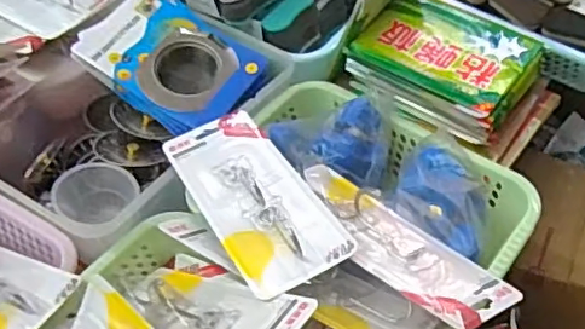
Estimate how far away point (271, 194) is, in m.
0.59
